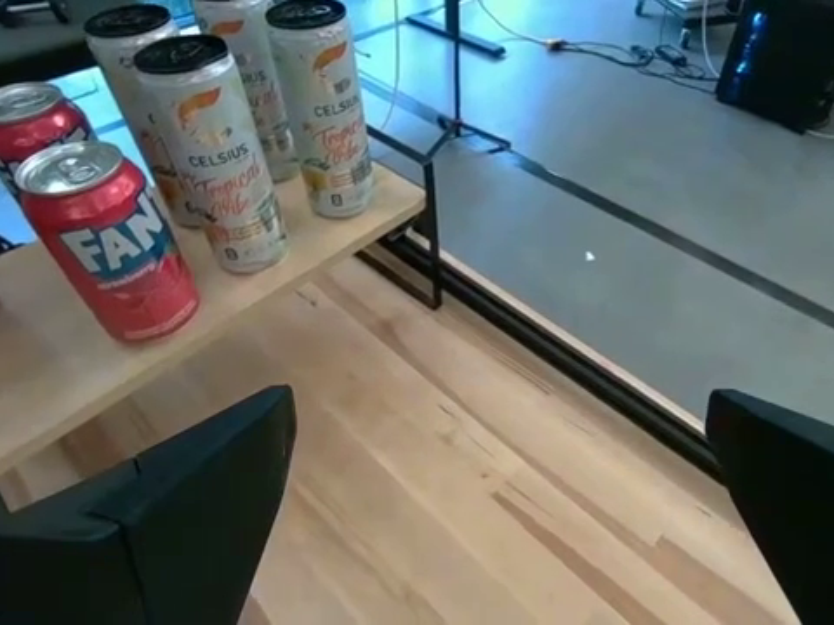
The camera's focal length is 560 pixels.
If a laser pointer held at the silver can at (x=186, y=63) put its dot on the red can at (x=25, y=118), in which direction across the image was it shining, left or right? Answer in JSON.
=> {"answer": "left"}
If you average the pixel positions of the red can at (x=25, y=118) and the silver can at (x=186, y=63), is the result to the right or left of the red can at (x=25, y=118)? Answer in JSON.
=> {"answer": "right"}
